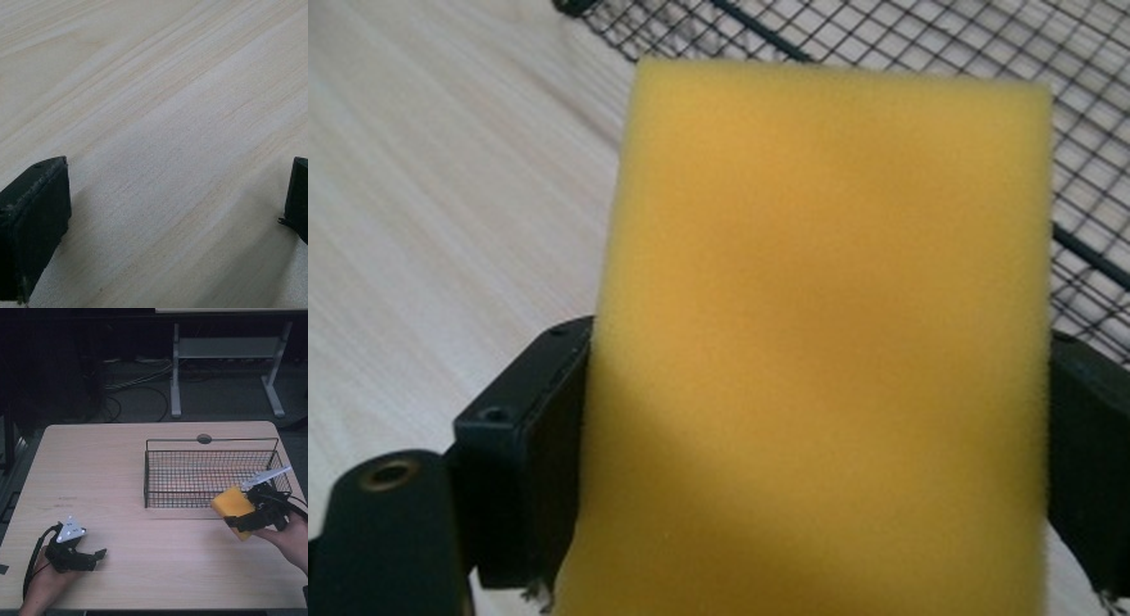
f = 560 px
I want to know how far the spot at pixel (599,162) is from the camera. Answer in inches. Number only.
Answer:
9.7
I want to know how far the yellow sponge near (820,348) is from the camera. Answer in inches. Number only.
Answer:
3.2
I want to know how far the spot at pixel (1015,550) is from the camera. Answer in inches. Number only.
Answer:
3.0
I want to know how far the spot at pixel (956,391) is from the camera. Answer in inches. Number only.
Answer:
3.1
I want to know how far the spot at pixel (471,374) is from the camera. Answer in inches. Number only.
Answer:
8.7
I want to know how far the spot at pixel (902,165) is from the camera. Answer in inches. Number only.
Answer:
3.2
